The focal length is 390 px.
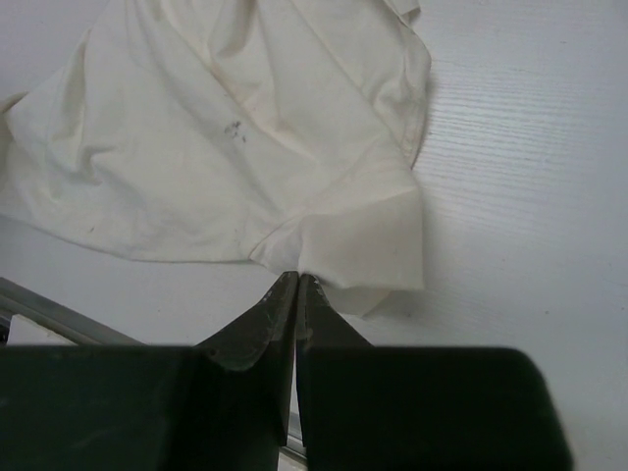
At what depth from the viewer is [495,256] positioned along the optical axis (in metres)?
0.259

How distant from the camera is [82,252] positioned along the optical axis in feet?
1.311

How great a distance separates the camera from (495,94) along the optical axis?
0.856 feet

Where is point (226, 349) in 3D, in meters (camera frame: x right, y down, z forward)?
(-0.018, 0.022, 0.077)

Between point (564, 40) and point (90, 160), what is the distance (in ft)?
1.397

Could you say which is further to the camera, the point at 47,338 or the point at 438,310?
the point at 47,338

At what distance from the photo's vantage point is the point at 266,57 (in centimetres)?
32.3

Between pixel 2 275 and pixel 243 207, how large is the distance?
0.334 metres

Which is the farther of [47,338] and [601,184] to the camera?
[47,338]

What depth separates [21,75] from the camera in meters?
0.439

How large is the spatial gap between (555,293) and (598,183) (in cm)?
7.4

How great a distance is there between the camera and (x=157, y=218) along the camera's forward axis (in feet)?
1.195

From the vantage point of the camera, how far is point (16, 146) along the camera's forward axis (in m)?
0.440

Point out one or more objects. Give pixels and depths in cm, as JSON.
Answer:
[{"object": "shirt", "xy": [225, 128], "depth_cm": 32.9}]

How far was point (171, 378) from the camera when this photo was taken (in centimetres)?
3.5

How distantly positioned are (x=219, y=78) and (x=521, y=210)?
268 millimetres

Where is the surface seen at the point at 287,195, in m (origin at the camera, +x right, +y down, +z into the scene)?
(-0.022, -0.037, 0.309)

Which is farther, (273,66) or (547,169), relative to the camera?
(273,66)
